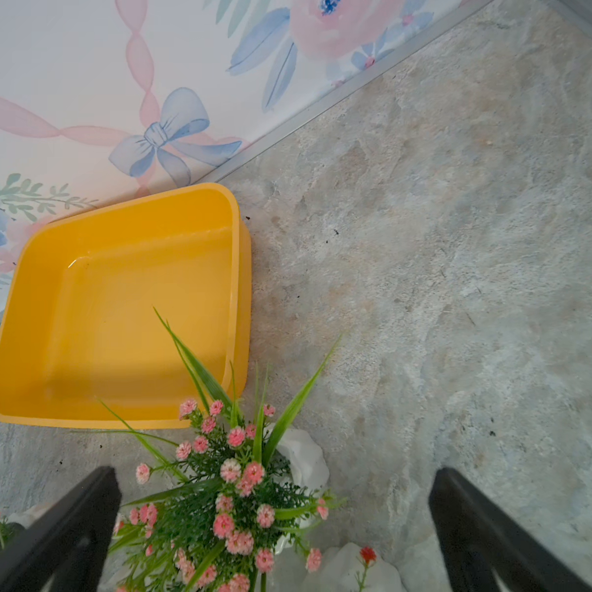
Q: Move the end effector until it points at the pink potted gypsophila at x=199, y=537 — how far in each direction, sideways and vertical? Give it in centimeters.
A: left 4.9 cm / down 12.3 cm
Q: Which side of the fingers is the long leaf at x=275, y=436 on, and how far over? Give it in centimeters.
A: left 0.4 cm
Q: What's the depth of the yellow box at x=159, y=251 in this frame? Give it in centimeters.
A: 48.6 cm
Q: how far ahead of the gripper tips is the long leaf at x=275, y=436 along its axis
Give it in centimeters.
A: 10.2 cm
Q: What's the remaining forward stroke to the pink potted gypsophila at x=199, y=537? Give it in centimeters.
A: 5.6 cm
Q: The yellow box sits on which side of the fingers, left or right?
A: left
